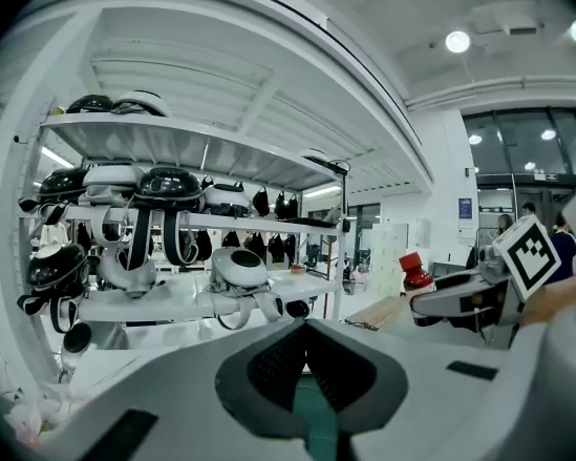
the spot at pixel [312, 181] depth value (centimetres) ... 133.0
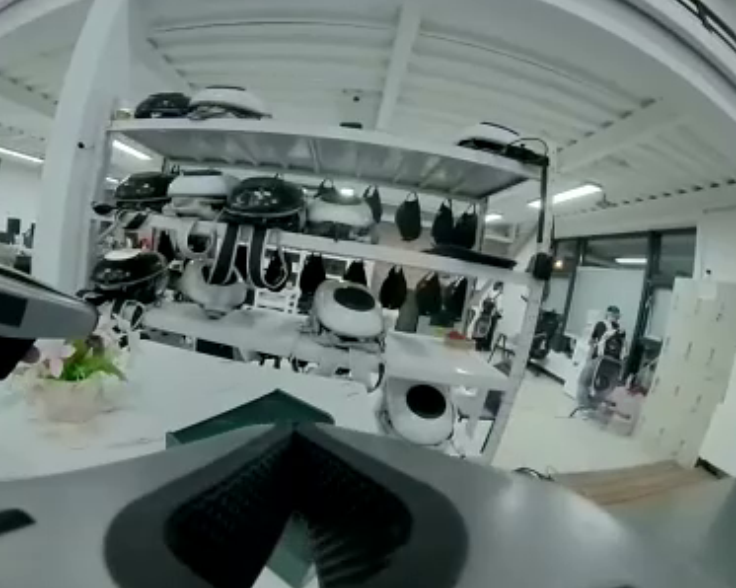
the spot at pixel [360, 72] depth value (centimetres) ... 209.0
